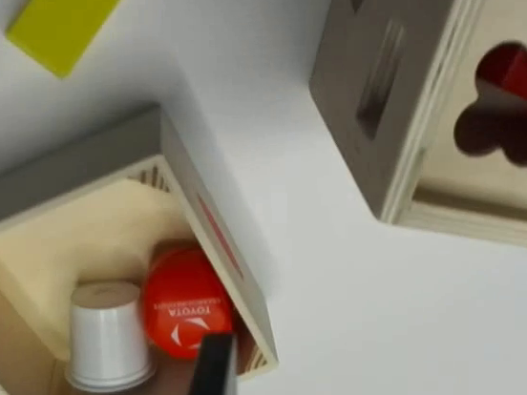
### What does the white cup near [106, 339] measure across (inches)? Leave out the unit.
1.5

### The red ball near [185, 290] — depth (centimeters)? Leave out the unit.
35.0

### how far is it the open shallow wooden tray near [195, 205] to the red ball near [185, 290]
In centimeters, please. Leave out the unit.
5.1

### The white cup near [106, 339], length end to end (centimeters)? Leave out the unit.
5.9

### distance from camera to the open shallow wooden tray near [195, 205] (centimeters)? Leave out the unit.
31.8

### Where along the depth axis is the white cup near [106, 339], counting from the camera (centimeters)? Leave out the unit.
35.5

